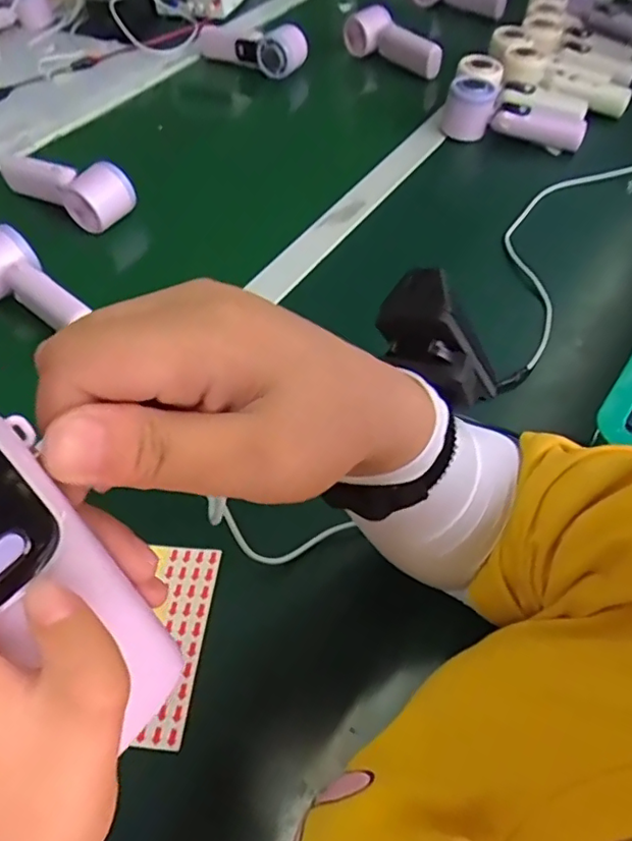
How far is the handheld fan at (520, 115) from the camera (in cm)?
73.8
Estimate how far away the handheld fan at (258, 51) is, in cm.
90.8
